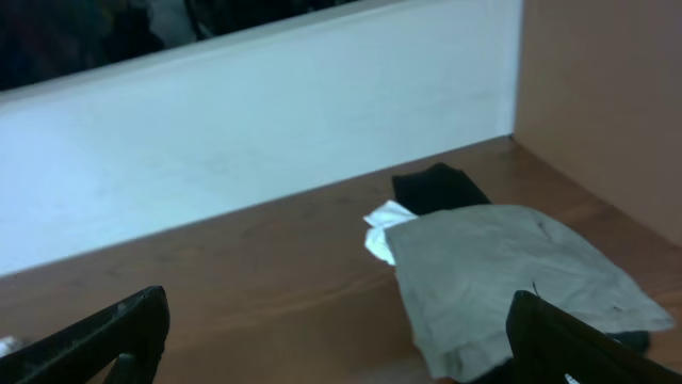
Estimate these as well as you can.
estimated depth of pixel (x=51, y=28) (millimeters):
689
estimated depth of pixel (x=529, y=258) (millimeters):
480
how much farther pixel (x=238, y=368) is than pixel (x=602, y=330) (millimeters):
120
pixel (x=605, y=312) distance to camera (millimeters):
397
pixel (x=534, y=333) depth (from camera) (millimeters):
82
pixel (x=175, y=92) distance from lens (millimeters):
695
